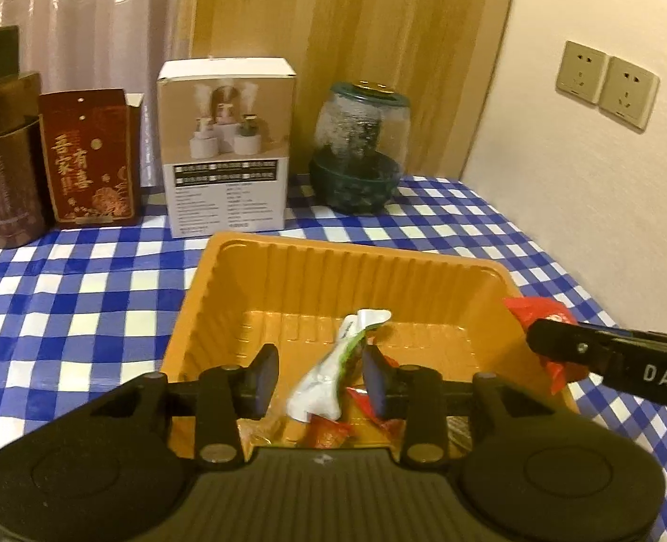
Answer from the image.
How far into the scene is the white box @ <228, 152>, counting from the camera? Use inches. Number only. 13.0
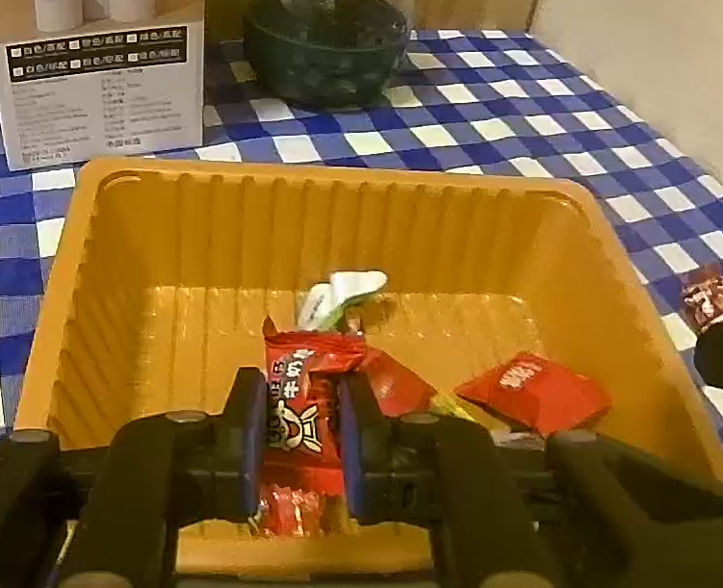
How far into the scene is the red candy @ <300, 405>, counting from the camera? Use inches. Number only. 6.0
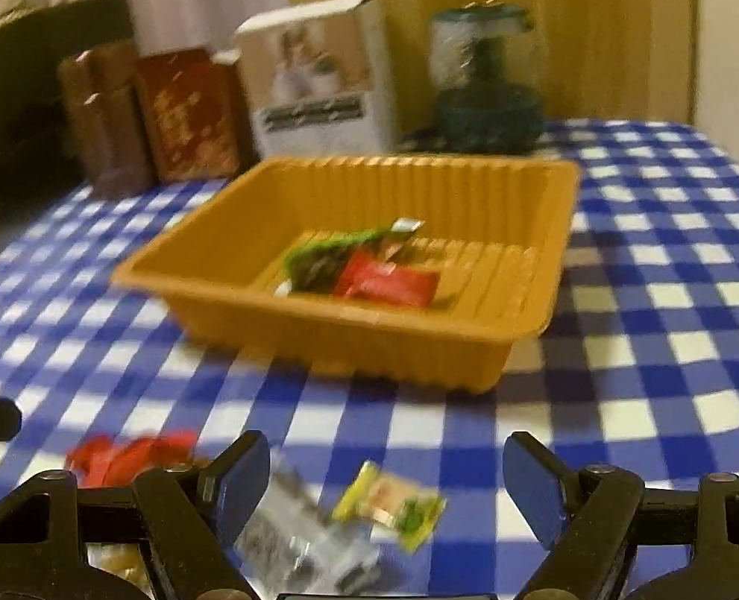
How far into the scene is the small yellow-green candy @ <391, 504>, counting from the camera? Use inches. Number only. 9.1
